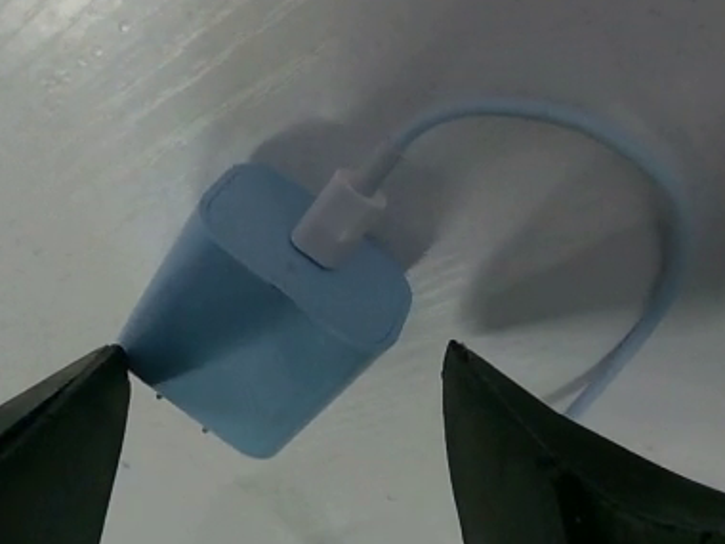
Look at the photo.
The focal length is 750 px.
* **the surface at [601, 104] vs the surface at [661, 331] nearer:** the surface at [601, 104]
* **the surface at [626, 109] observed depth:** 12 centimetres
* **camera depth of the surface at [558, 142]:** 13 centimetres
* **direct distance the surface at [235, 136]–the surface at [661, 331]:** 9 centimetres
